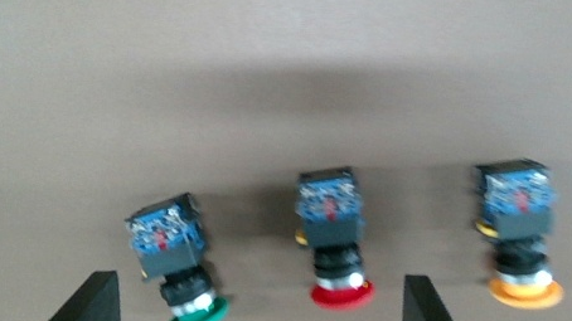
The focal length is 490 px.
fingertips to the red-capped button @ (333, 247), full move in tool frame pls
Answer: Right by 3.3 cm, then down by 3.5 cm, then forward by 11.9 cm.
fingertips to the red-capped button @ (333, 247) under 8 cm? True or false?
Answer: False.
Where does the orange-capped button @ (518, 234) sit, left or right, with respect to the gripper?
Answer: Right.
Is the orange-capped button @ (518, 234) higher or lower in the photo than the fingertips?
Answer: Higher.
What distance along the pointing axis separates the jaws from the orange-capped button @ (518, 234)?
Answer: 10.9 cm.
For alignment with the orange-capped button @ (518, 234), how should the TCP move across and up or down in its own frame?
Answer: Right by 13.7 cm, then down by 2.4 cm.
